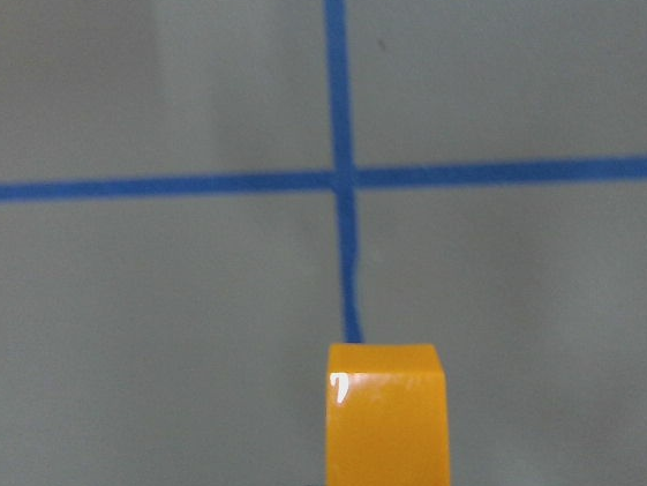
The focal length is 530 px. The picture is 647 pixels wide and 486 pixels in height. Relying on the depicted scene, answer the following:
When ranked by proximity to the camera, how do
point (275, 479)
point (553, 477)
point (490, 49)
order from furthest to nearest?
point (275, 479)
point (553, 477)
point (490, 49)

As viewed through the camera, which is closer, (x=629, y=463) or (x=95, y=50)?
(x=629, y=463)

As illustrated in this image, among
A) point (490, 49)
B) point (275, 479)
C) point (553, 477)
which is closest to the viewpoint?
point (490, 49)

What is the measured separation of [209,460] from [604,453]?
0.641 feet

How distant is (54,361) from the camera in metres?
0.301

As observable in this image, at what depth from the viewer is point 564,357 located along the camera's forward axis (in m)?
0.237

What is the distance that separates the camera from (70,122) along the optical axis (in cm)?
27.3

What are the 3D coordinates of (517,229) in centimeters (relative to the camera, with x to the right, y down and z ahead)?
(8.5, -0.6, 23.2)

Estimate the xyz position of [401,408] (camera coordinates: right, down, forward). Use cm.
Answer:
(1.9, 3.9, 12.8)

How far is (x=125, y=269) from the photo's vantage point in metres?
0.280

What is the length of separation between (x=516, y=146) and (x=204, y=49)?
14.9 cm

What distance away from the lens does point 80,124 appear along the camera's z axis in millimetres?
272

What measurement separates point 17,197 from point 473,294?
0.789ft

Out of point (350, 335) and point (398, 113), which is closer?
point (398, 113)

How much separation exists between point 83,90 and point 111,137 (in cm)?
2.7

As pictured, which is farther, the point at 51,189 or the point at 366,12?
the point at 51,189

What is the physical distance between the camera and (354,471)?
0.127 m

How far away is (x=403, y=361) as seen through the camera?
0.133 m

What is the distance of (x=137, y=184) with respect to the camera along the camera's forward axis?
0.890 ft

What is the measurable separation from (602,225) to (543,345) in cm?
5.9

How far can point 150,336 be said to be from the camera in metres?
0.284

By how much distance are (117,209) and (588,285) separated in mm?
228

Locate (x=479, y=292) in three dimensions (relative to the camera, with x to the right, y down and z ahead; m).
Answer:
(0.071, 0.022, 0.240)
